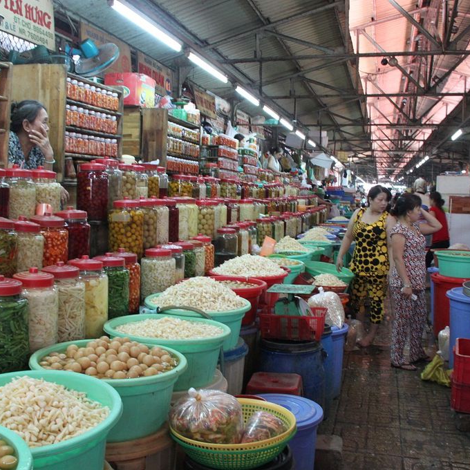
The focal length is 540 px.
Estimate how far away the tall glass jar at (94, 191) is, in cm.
301.4
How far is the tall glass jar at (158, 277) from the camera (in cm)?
291.2
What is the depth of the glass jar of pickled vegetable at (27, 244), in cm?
217.4
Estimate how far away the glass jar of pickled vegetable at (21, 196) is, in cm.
241.0
